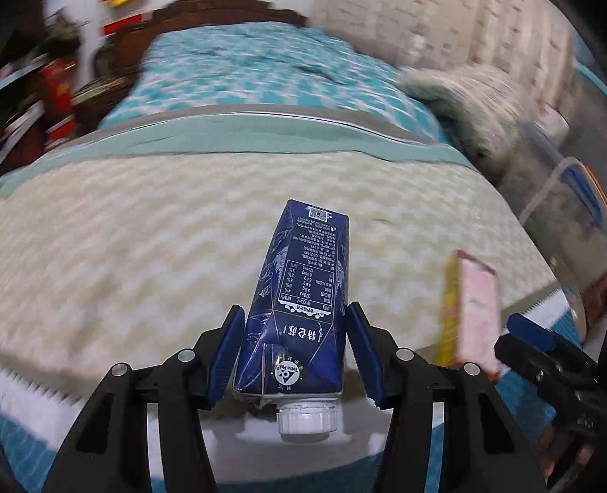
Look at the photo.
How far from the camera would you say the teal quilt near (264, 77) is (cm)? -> around 62.0cm
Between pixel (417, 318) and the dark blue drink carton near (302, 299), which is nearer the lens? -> the dark blue drink carton near (302, 299)
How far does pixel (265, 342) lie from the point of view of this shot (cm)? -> around 9.0cm
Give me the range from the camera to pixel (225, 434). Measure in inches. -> around 3.8in
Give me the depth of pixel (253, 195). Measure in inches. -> around 9.0in
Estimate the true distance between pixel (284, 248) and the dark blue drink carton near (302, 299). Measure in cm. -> around 3.0cm
